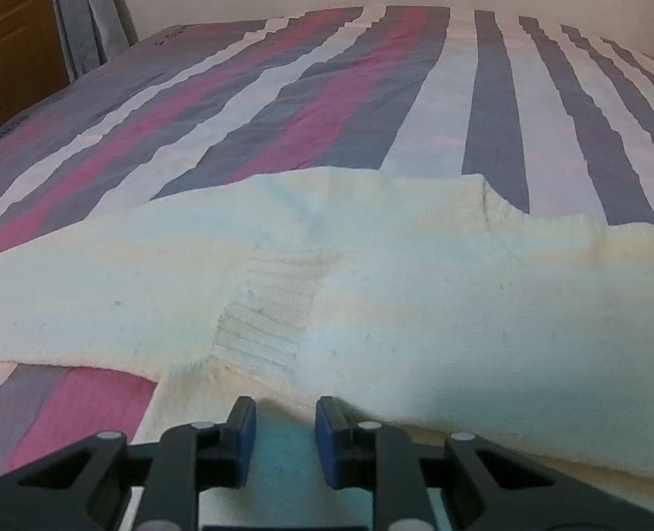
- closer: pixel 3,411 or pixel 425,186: pixel 3,411
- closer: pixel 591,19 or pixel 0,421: pixel 0,421
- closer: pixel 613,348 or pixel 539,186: pixel 613,348
